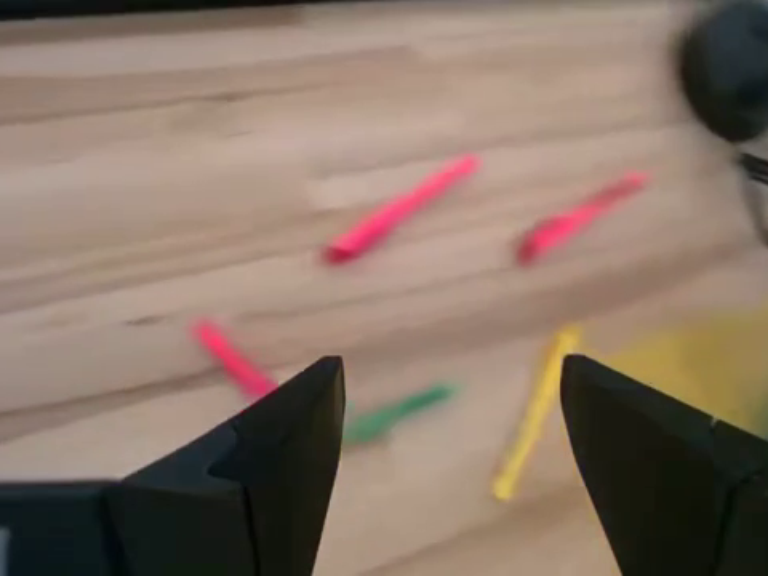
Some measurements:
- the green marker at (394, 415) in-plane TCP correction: 0.022 metres to the left, then 0.138 metres down
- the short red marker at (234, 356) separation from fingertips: 0.244 metres
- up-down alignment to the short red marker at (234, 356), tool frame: 0.091 metres down
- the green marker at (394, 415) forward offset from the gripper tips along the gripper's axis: 0.199 metres
